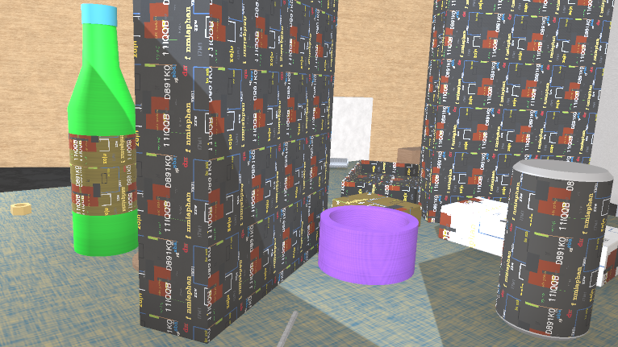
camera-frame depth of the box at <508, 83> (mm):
606
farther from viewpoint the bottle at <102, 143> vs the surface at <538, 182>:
bottle at <102, 143>
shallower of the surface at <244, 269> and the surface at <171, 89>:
surface at <171, 89>
